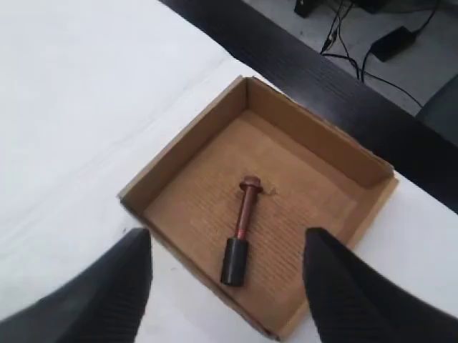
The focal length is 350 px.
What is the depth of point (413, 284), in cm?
27.9
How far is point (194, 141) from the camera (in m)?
0.303
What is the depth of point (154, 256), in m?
0.284
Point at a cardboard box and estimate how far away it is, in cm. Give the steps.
Location: (323, 181)
Opposite edges: (196, 275), (313, 115)
Span in pixels = sqrt((313 - 196)^2 + (275 - 115)^2) = 198 px
Actual span ≈ 15.9 cm
Depth = focal length * actual span / span in pixels = 350 * 15.9 / 198 = 28.1 cm
